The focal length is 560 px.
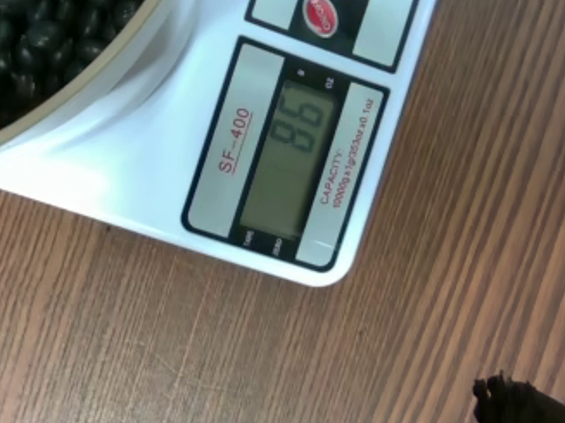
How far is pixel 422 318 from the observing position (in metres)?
0.22

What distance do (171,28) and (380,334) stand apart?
0.436 feet

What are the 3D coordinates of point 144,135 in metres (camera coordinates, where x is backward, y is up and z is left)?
(-0.183, 0.025, 0.046)

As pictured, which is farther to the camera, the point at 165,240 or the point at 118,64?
the point at 165,240

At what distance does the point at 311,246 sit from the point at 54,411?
0.381 ft

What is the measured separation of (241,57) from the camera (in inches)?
7.37

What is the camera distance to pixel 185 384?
21.0 centimetres

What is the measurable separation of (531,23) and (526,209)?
7.0cm

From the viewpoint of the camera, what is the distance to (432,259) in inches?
8.52

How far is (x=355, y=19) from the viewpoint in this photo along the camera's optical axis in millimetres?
194

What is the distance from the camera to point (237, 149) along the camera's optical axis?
189 mm

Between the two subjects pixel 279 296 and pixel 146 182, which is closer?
pixel 146 182

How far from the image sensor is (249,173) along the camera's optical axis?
0.623 ft

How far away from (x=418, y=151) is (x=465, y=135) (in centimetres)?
1.9

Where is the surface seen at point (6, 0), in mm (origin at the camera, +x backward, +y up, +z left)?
(-144, 57, 75)

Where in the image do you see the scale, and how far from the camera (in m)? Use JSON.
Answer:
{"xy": [284, 154], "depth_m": 0.192}

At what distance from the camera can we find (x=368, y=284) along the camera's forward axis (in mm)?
214
